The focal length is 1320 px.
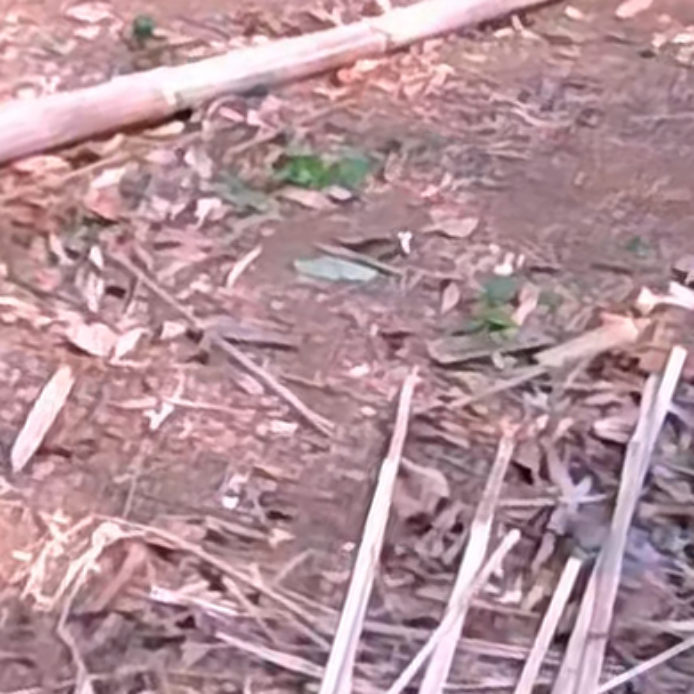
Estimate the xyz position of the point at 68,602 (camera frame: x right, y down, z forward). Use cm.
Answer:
(-21.4, 19.7, 103.9)

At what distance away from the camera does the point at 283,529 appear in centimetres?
114.2

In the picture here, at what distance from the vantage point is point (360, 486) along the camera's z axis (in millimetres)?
1217

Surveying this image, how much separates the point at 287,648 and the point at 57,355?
1.705 ft

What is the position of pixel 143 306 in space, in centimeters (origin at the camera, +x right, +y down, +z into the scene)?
(-22.4, -4.4, 148.7)

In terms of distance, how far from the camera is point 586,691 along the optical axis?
96.2 centimetres

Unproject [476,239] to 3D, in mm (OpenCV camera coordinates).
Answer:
(163, -136, 1653)

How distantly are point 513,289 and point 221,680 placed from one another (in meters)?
0.700

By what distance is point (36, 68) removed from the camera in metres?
2.150

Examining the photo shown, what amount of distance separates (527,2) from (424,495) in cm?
156.3

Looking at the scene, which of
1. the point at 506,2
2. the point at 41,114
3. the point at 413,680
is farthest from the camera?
the point at 506,2

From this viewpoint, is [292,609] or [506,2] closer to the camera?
[292,609]

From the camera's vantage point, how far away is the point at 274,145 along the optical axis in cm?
187.6

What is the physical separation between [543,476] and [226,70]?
1.116m

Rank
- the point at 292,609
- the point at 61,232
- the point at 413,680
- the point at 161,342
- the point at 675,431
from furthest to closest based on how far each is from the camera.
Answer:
1. the point at 61,232
2. the point at 161,342
3. the point at 675,431
4. the point at 292,609
5. the point at 413,680

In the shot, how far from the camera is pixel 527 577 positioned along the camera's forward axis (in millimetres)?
1090

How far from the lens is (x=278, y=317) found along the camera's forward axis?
58.13 inches

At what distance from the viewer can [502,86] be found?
211.8 cm

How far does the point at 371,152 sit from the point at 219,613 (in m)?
0.981

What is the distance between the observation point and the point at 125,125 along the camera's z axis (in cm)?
192.5

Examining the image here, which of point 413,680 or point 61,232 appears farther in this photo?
point 61,232

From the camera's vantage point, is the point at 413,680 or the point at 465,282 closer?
the point at 413,680

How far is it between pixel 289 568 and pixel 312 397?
295 mm
